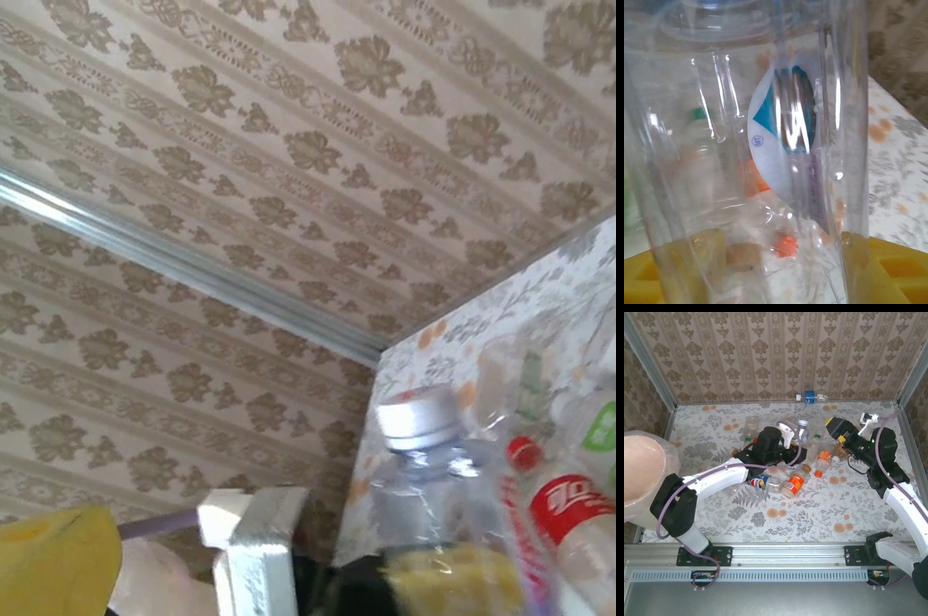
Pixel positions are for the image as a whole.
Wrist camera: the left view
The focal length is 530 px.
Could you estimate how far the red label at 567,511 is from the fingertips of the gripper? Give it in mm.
I estimate 331mm.
